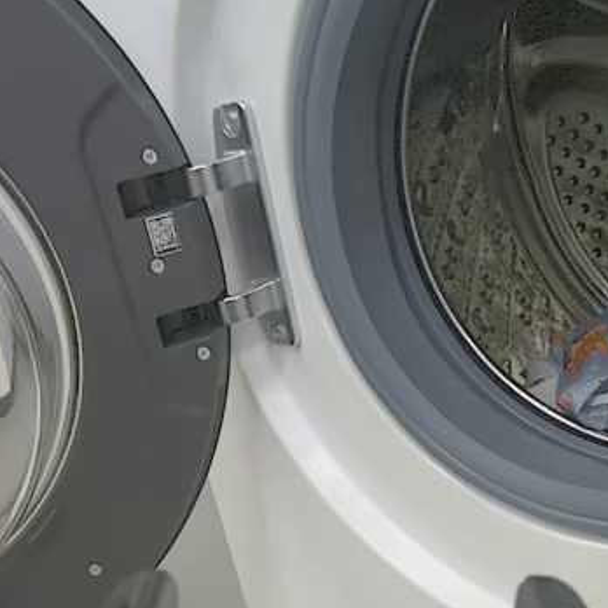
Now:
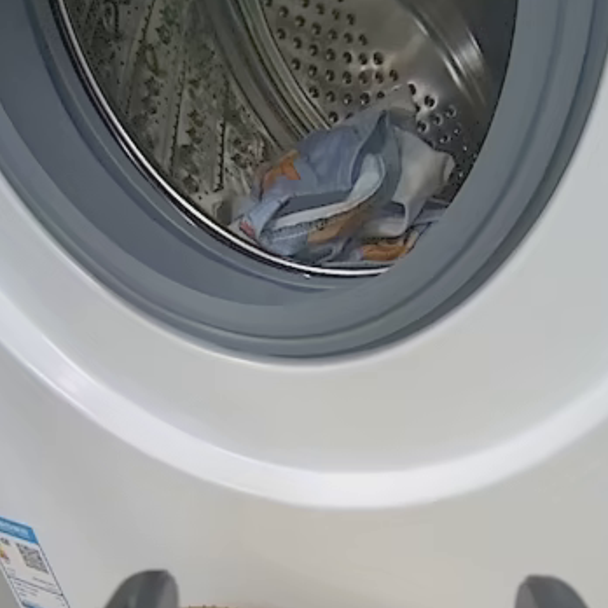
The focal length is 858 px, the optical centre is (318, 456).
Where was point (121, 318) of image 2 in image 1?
[444, 485]
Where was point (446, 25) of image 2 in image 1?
out of view
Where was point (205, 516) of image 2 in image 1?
out of view
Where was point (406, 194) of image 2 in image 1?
out of view
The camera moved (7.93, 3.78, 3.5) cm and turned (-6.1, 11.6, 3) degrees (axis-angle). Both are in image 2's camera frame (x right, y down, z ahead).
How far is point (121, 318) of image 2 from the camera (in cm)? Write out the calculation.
In image 1: (444, 485)
Lens distortion: small
Corrected for the turn = (444, 485) rotated by (6.1, -11.6, -3) degrees = (268, 391)
Parallax in x = 268 - 121 = 147 px
Pixels from centre = 268 - 318 = -50 px
Depth = (focal length * move right - pixels from centre * move ahead) / parallax = (858 * 7.93 - (-50) * 3.5) / 147 = (6803.94 - (-175)) / 147 = 6978.94 / 147 = 47.5 cm
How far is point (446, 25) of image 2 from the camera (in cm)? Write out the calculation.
In image 1: out of view, so can't triangulate
Depth: about 58.8 cm
